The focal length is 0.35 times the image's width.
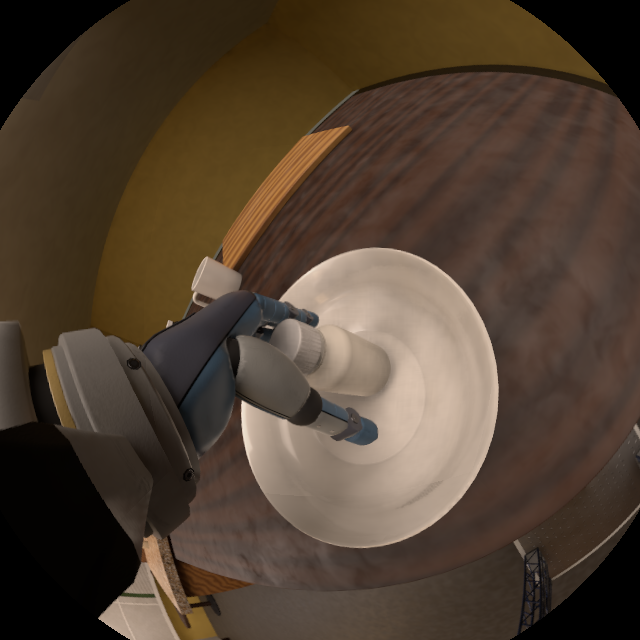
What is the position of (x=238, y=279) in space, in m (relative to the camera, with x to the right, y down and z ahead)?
(-0.180, -0.090, 0.469)

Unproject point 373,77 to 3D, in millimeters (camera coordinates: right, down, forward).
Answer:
(1205, -5461, 2797)

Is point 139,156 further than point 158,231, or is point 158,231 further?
point 158,231

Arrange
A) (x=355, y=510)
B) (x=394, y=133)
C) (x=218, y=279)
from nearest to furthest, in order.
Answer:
(x=355, y=510) → (x=394, y=133) → (x=218, y=279)

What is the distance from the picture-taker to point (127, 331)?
17.952ft

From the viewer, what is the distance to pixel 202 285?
0.419m

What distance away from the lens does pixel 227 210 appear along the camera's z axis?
16.027ft

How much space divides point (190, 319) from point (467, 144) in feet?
1.083

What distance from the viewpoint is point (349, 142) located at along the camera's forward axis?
1.240 ft

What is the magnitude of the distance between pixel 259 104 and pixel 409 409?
245.58 inches

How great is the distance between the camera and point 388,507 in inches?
4.21

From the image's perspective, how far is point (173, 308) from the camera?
230.16 inches

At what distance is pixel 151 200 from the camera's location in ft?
12.517

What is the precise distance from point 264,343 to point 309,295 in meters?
0.136

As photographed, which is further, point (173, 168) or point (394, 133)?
point (173, 168)

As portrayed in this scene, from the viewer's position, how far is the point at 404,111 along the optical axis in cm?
28.4

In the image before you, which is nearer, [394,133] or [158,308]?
[394,133]

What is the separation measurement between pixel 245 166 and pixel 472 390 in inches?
235.34

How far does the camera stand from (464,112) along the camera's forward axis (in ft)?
0.596

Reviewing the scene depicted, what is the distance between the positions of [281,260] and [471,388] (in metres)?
0.342

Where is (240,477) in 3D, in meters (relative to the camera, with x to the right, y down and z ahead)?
(-0.119, 0.235, 0.262)

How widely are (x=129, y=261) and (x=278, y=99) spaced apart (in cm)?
564.3

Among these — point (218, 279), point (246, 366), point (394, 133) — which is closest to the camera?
point (246, 366)
